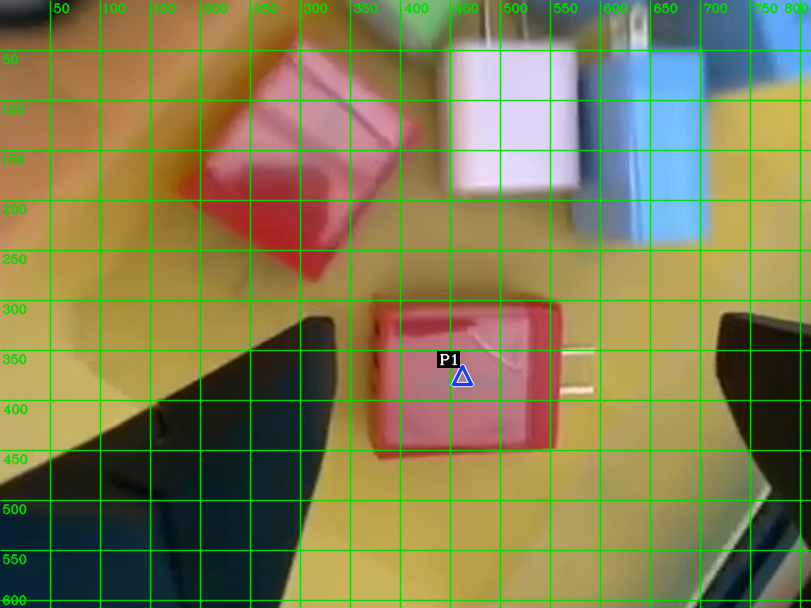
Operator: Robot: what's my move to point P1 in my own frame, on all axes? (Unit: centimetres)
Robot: left 1.3 cm, down 5.8 cm and forward 8.4 cm
